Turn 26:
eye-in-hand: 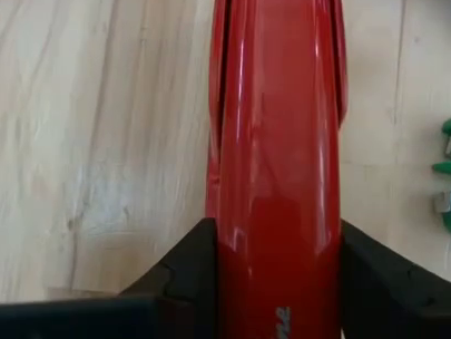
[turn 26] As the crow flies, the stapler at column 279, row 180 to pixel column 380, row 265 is 2.9 cm.
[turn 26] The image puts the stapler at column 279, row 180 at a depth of 8.6 cm.
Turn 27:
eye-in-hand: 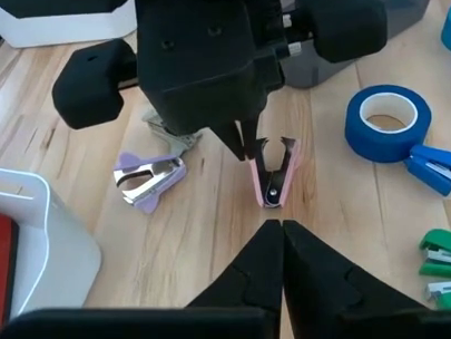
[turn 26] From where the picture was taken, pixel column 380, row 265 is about 7.2 cm away.
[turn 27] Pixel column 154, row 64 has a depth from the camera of 14.6 cm.
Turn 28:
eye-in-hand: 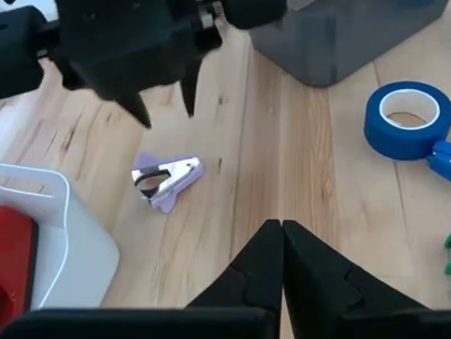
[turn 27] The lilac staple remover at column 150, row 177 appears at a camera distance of 30.2 cm.
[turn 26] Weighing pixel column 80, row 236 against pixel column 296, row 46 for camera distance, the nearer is pixel column 296, row 46.
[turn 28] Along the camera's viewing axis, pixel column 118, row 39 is 15.5 cm out.
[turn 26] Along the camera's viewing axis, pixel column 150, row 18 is 14.7 cm out.
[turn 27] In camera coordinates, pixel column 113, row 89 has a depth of 20.2 cm.
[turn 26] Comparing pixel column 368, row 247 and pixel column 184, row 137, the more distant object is pixel column 184, row 137.
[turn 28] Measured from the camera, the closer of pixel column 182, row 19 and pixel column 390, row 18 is pixel column 182, row 19.
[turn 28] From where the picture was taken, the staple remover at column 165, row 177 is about 29.4 cm away.
